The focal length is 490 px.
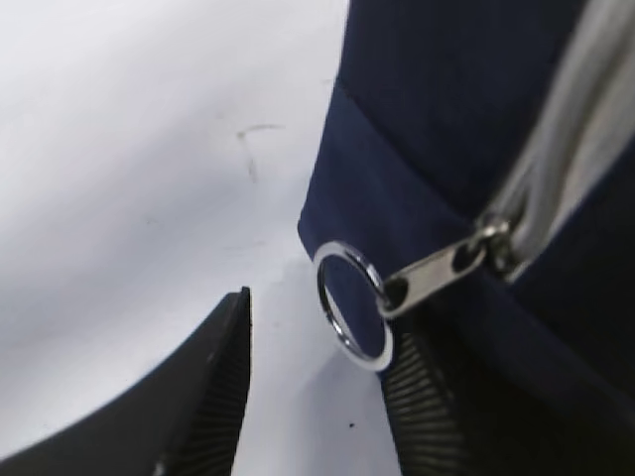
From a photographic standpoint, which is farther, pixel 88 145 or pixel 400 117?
pixel 88 145

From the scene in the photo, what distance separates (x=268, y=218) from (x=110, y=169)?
70 mm

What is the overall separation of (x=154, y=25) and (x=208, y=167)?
10.2 centimetres

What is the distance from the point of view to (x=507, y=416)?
69mm

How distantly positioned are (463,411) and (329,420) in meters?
0.09

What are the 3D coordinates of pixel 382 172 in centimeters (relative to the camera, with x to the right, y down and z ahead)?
(1.3, -1.0, 10.2)

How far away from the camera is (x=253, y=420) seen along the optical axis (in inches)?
6.07

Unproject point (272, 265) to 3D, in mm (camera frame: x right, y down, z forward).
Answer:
(-18, 17, 182)

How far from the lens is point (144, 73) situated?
0.23 metres

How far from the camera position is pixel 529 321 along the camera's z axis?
0.256 feet

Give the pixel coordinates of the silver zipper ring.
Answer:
(352, 302)

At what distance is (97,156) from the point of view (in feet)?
0.68

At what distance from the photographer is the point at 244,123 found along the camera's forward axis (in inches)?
8.58

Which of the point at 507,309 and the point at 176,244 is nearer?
the point at 507,309

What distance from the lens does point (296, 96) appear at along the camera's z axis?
228 millimetres

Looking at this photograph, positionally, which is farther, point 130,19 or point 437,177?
point 130,19

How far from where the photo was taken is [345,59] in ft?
0.32

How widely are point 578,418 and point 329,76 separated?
0.19 metres
